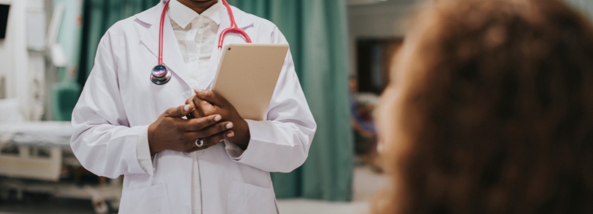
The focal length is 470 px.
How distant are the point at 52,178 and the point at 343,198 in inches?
83.1

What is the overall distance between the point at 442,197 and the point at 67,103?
13.2ft

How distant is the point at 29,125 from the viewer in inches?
129

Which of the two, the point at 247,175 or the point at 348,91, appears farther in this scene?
the point at 348,91

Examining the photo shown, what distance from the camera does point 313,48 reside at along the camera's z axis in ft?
12.1

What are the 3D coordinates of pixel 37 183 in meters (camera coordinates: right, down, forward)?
(-2.03, 0.60, 3.68)

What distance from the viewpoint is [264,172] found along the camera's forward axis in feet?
3.61

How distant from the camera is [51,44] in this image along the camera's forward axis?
4156 millimetres

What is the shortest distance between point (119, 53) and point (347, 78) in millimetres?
2761

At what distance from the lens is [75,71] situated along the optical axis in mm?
4152

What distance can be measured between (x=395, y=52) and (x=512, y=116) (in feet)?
0.54

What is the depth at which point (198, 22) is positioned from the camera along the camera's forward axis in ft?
3.74

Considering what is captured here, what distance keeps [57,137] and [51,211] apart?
33.0 inches

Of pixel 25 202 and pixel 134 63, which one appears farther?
pixel 25 202

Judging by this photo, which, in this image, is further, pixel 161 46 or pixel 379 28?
pixel 379 28

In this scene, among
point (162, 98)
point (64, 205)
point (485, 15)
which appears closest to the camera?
point (485, 15)

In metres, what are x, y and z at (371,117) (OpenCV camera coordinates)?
(0.97, 0.13, 6.09)

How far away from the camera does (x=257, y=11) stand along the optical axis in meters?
3.86

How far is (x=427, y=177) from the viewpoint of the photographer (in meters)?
0.45

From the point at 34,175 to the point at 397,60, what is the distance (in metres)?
3.42

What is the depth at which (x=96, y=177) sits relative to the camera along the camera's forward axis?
12.8 ft

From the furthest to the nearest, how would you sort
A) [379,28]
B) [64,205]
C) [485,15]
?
[379,28] > [64,205] > [485,15]

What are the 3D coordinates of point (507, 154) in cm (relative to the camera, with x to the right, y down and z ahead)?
(19, 4, 43)
